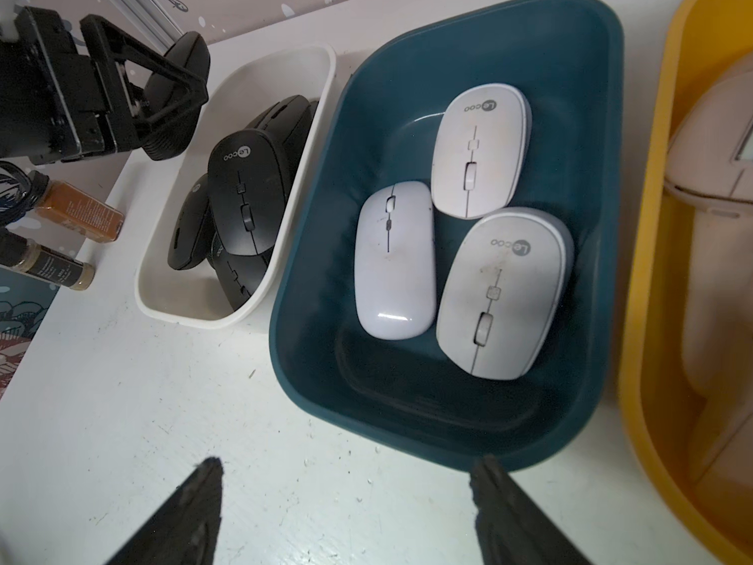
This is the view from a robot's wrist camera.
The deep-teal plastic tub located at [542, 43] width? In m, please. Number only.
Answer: 0.165
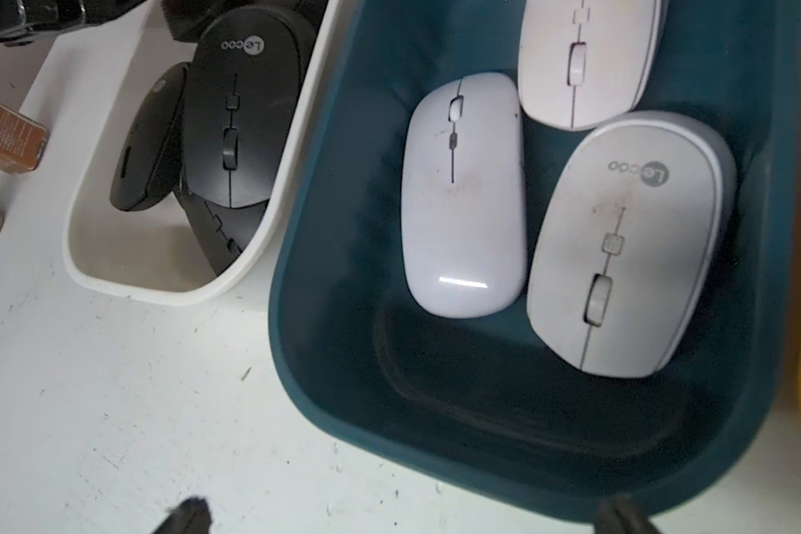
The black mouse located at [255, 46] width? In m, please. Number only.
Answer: 0.053
